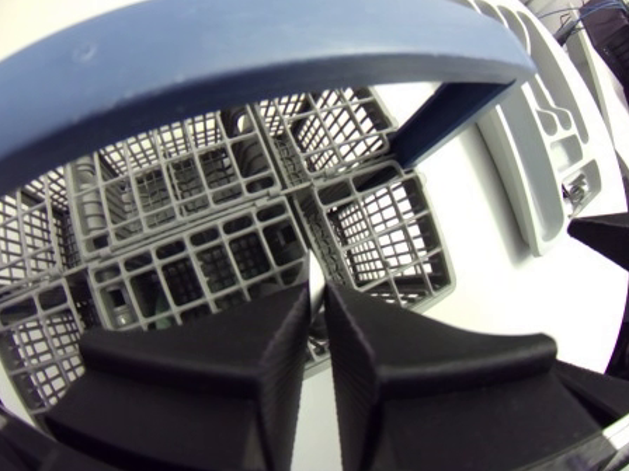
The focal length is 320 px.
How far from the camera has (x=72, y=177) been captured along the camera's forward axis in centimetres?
10.8

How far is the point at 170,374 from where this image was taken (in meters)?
0.037

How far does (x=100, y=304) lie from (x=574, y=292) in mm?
532

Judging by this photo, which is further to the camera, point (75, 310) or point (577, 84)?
point (577, 84)

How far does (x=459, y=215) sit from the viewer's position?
0.988 feet

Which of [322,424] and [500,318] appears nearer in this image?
[322,424]

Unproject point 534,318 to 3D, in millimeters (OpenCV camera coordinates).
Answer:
(267, 109, 314)

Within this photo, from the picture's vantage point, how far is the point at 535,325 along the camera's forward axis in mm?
314

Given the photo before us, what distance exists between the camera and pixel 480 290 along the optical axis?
29.5 centimetres

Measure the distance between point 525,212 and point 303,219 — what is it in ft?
0.931

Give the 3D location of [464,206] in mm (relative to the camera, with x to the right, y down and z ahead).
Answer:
(156, -28, 305)

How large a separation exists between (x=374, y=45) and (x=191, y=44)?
0.022 metres

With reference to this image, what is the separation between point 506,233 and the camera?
12.51 inches

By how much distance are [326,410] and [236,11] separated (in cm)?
26.8

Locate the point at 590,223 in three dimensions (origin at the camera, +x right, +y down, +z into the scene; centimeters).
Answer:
(14.1, -0.2, 11.7)

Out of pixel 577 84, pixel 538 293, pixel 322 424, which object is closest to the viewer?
pixel 322 424

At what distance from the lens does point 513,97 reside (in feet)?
1.064

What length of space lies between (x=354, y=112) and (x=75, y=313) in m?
0.157

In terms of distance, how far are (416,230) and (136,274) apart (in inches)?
9.30

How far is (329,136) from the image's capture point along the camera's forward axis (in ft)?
0.456

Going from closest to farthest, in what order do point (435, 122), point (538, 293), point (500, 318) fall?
point (435, 122)
point (500, 318)
point (538, 293)

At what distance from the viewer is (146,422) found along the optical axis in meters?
0.031
